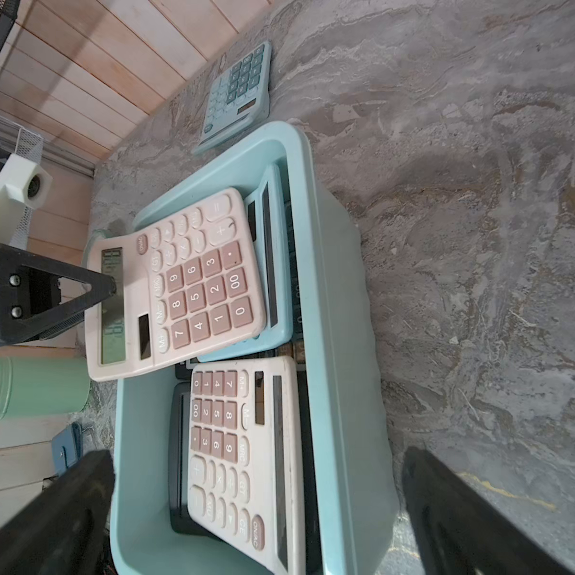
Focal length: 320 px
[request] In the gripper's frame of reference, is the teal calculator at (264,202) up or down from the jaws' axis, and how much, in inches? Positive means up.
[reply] 1.3
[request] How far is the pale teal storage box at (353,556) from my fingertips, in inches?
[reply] 4.1
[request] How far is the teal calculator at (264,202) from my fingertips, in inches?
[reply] 6.9
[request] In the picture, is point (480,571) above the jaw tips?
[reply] no
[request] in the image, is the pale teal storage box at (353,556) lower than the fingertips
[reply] yes
